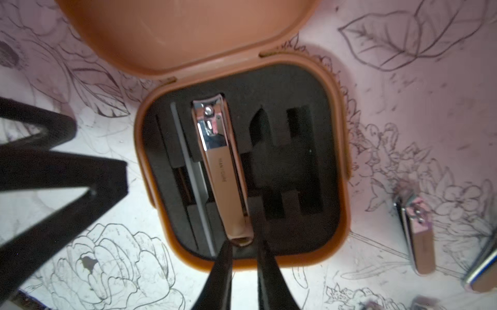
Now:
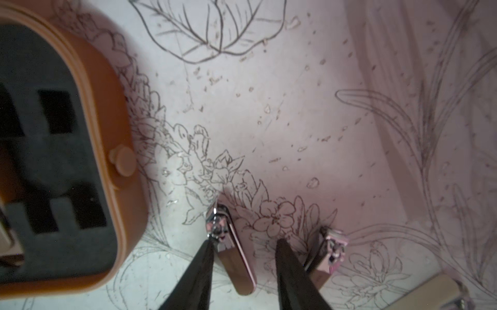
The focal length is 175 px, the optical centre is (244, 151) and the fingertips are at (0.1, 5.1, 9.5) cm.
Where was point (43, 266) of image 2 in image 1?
[270, 246]
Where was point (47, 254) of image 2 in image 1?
[274, 236]
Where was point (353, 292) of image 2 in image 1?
out of view
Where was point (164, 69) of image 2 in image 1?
[362, 79]
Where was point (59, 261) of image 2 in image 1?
[283, 241]
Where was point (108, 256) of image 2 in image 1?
[326, 238]
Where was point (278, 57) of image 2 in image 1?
[475, 52]
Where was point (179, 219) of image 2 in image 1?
[363, 206]
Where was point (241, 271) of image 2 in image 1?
[429, 251]
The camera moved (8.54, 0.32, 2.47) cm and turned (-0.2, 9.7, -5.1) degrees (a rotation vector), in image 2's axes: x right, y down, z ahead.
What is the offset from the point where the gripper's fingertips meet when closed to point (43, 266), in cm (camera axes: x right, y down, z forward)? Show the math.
Same point in image 1: (270, 246)
Lens distortion: small
Without the rotation = (270, 246) rotated by (0.2, -9.7, 5.1) degrees = (232, 245)
Parallax in x = 232 - 43 = 189 px
Pixels from centre = 232 - 244 = -12 px
Depth = (focal length * move right - pixels from centre * move ahead) / parallax = (175 * 8.54 - (-12) * 2.47) / 189 = (1494.5 - (-29.64)) / 189 = 1524.14 / 189 = 8.1 cm
Right of the camera: about -9.4 cm
Down from the camera: about 5.0 cm
Offset = (right, down, depth) - fingertips = (-9.4, 5.0, 8.1) - (0.1, 5.1, 9.5) = (-9.5, -0.1, -1.4) cm
Between the fingers? no
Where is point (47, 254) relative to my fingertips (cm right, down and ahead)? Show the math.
Same point in image 1: (274, 236)
Lens distortion: small
Without the rotation = (274, 236) rotated by (0.2, -9.7, 5.1) degrees = (237, 235)
Parallax in x = 237 - 47 = 190 px
Pixels from centre = 237 - 244 = -7 px
Depth = (focal length * move right - pixels from centre * move ahead) / parallax = (175 * 8.54 - (-7) * 2.47) / 190 = (1494.5 - (-17.29)) / 190 = 1511.79 / 190 = 8.0 cm
Right of the camera: about -9.1 cm
Down from the camera: about 4.4 cm
Offset = (right, down, depth) - fingertips = (-9.1, 4.4, 8.0) - (0.1, 5.1, 9.5) = (-9.2, -0.7, -1.5) cm
Between the fingers? no
